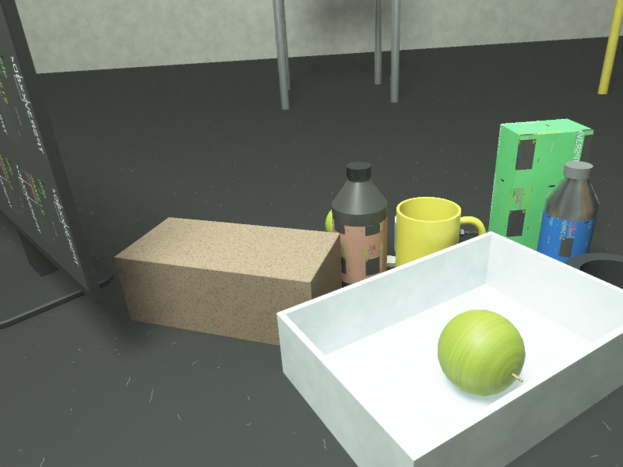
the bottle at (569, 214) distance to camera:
584 mm
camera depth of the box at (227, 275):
526 mm
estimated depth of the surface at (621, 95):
1576 mm
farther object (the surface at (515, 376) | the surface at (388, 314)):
The surface at (388, 314)
